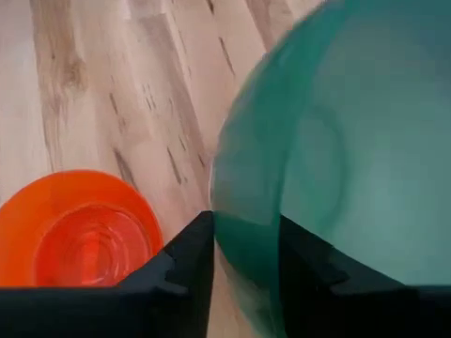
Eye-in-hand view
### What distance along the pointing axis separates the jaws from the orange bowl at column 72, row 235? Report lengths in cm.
about 11.0 centimetres

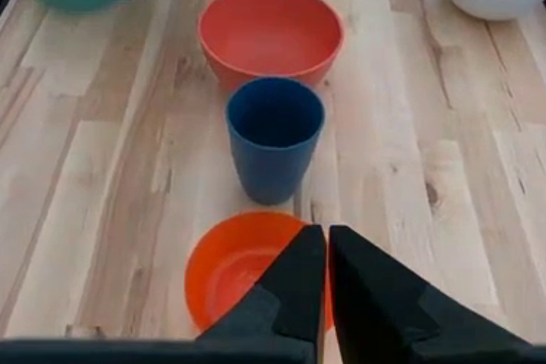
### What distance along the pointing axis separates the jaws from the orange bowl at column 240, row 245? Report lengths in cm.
about 25.3 centimetres

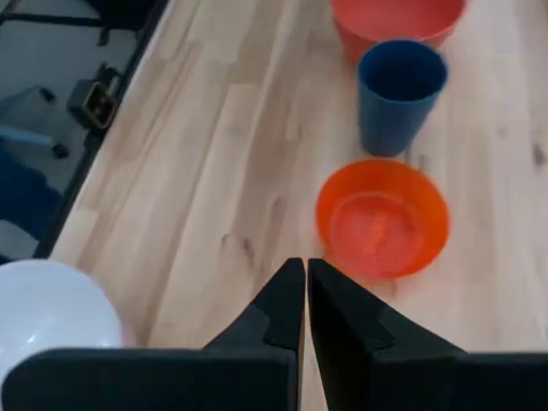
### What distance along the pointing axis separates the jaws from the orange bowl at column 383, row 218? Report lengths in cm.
about 25.4 centimetres

